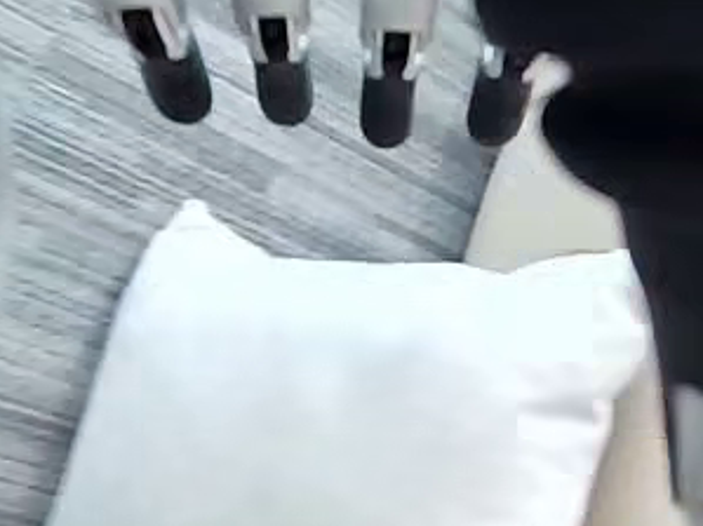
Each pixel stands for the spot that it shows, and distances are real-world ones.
**Question:** Give an estimate of the distance between the spot at pixel [424, 99] and the spot at pixel [485, 167]. Round it. Answer in a sentence.
**Answer:** Going straight from the spot at pixel [424, 99] to the spot at pixel [485, 167] covers 9 cm.

**Question:** Give an estimate of the distance between the spot at pixel [290, 407] and the spot at pixel [198, 224]. Round it. Answer in a sentence.
**Answer:** Going straight from the spot at pixel [290, 407] to the spot at pixel [198, 224] covers 24 cm.

**Question:** Give an estimate of the distance between the spot at pixel [102, 320] and the spot at pixel [165, 454]. Round it. Answer in a sentence.
**Answer:** Going straight from the spot at pixel [102, 320] to the spot at pixel [165, 454] covers 15 cm.

